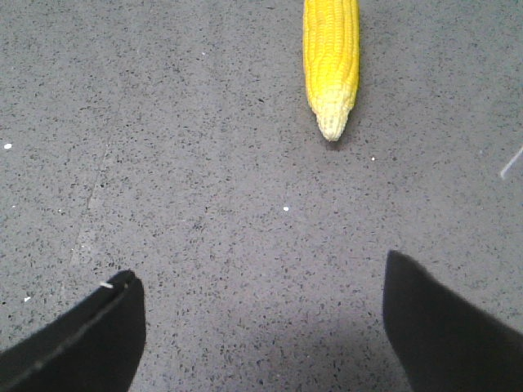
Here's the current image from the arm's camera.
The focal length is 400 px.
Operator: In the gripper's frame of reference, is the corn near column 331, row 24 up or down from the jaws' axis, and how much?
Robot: Move the gripper 7.9 centimetres up.
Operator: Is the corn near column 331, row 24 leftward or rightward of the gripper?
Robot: Should be right.
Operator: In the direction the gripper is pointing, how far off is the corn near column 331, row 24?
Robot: 27.5 centimetres more.
